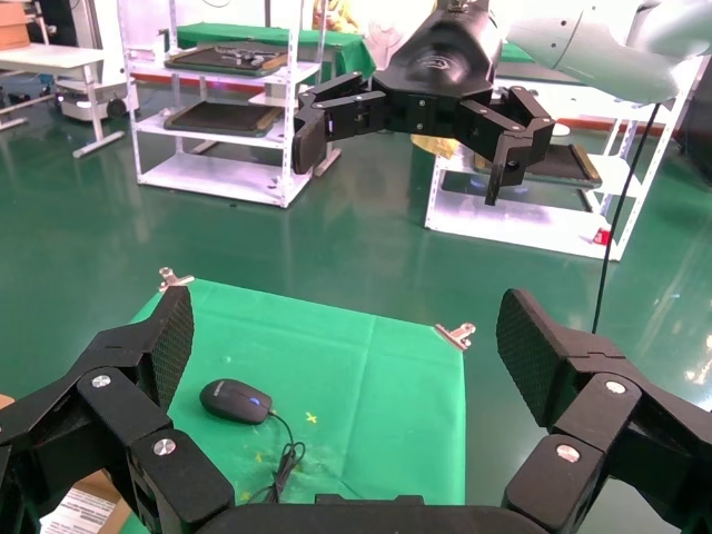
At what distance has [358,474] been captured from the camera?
2.139ft

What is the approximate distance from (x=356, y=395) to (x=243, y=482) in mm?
227

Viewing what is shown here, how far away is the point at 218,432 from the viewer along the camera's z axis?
0.682 meters

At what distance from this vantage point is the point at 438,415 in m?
0.760

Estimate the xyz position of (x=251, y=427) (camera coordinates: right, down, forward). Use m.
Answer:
(-0.152, 0.235, 0.694)

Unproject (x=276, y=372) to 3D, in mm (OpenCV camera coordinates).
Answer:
(-133, 175, 798)

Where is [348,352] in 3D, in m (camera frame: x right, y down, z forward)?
(-0.014, 0.151, 0.860)

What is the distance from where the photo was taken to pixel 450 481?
2.177ft

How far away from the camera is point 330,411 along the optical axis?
2.430 feet

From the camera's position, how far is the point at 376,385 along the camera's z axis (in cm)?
79.8

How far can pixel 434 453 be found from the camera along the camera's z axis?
2.294 ft

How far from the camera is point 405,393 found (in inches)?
31.22

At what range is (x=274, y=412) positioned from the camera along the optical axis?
0.719 m
